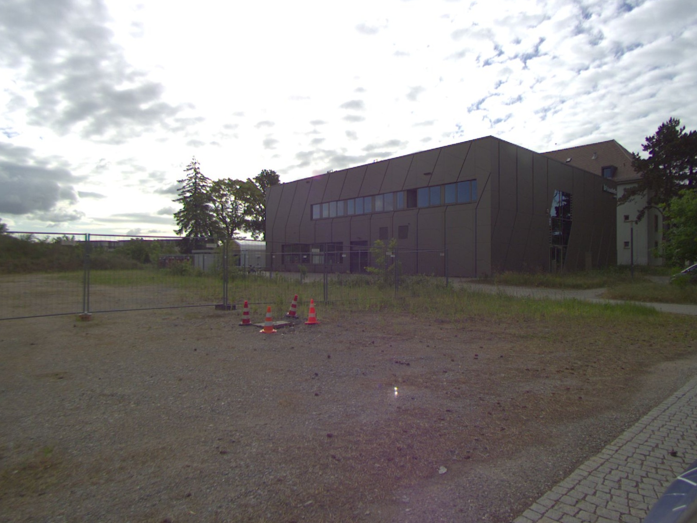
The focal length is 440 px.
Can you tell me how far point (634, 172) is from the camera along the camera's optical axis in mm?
60011

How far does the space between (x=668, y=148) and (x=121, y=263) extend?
7321 cm

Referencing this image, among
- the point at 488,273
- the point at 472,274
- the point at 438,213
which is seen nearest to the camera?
the point at 488,273

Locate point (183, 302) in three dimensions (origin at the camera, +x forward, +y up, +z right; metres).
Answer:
(14.43, -1.29, -5.40)

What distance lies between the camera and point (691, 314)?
1277 centimetres

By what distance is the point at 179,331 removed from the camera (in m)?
8.70

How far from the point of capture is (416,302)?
14852 mm

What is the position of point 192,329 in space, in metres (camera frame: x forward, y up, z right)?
(9.09, -1.34, -3.21)

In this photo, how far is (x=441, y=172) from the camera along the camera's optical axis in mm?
35189

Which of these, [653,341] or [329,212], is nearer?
[653,341]

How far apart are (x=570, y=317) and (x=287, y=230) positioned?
40.7 metres

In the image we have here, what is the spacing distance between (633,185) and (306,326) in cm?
6154

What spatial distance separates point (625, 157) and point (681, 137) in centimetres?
1299

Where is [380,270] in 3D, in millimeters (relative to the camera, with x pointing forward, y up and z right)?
(21870, -403, 1546)

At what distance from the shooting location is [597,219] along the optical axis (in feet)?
151

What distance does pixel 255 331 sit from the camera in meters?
8.80

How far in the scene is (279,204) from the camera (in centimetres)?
5159

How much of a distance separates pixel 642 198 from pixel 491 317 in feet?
196

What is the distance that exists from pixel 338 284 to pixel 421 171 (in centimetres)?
1649

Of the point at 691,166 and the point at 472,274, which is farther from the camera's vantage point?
the point at 691,166

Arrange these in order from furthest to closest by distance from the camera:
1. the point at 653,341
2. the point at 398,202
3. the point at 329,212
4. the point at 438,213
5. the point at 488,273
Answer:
1. the point at 329,212
2. the point at 398,202
3. the point at 438,213
4. the point at 488,273
5. the point at 653,341

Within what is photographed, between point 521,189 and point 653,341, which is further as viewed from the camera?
point 521,189

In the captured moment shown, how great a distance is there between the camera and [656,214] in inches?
2383
